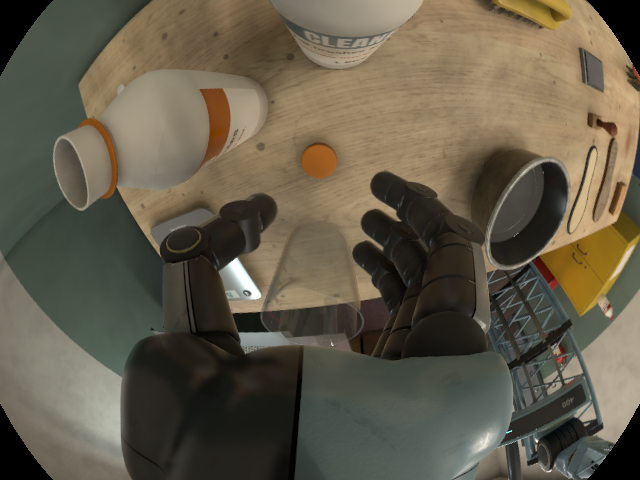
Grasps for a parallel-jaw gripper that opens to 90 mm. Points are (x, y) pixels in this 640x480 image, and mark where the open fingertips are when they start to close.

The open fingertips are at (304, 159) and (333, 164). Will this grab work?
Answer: No

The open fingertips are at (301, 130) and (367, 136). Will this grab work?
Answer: No

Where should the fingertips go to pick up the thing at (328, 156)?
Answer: [[294, 155], [343, 162]]

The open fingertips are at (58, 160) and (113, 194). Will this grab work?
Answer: No

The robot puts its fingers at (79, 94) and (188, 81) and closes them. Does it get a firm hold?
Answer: No

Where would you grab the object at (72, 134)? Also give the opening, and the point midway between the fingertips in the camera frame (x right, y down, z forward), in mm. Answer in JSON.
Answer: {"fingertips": [[107, 95], [141, 190]], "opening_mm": 57, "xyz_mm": [-99, -49, 68]}

